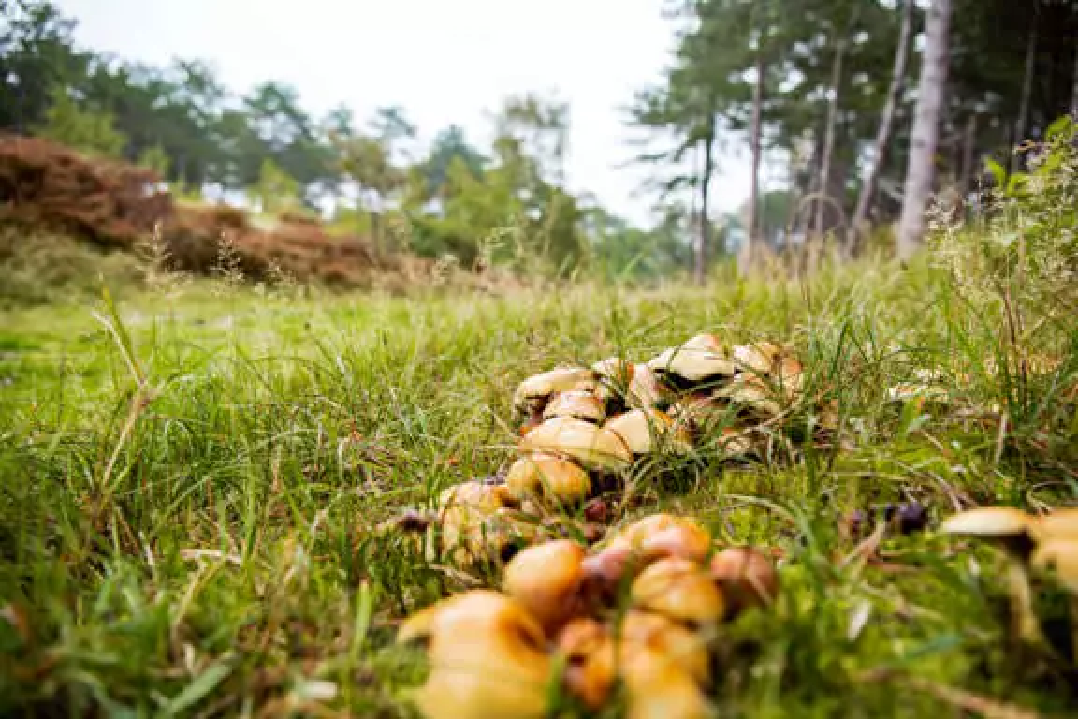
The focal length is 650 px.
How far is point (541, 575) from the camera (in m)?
0.358
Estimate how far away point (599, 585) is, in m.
0.366
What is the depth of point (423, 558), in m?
0.476
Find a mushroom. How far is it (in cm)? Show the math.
Position in the image: (1013, 551)
Edges: (983, 508), (1041, 639)
Span in the image = sqrt((1041 - 983)^2 + (639 - 508)^2) = 143 px
Real span ≈ 7.3 cm
Distance = focal length * real span / span in the image = 650 * 7.3 / 143 = 33.2 cm
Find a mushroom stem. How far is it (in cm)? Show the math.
Position in the image: (1022, 603)
Edges: (1013, 555), (1030, 643)
Span in the image = sqrt((1030 - 1013)^2 + (643 - 555)^2) = 90 px
Real span ≈ 4.5 cm
Distance = focal length * real span / span in the image = 650 * 4.5 / 90 = 32.5 cm
